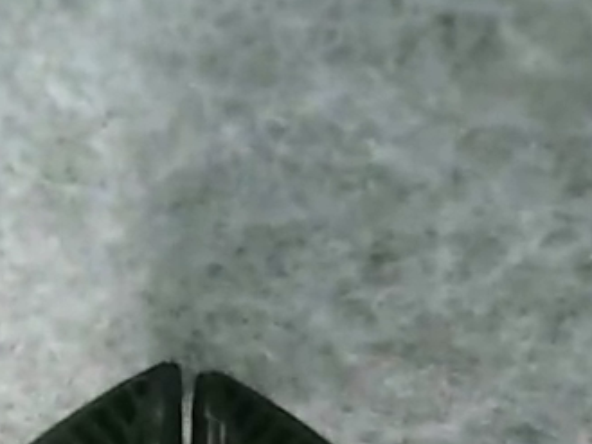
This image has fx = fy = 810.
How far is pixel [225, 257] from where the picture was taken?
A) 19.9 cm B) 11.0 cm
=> B)
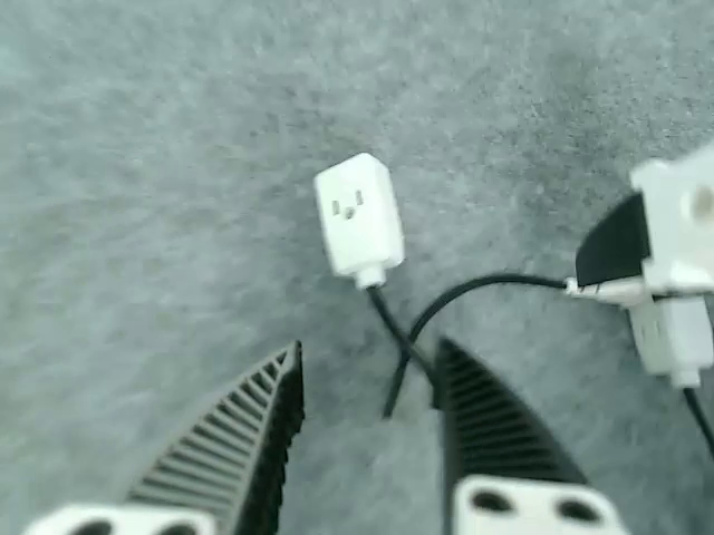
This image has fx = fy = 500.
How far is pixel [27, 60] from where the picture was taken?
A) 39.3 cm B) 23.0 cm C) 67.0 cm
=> B)
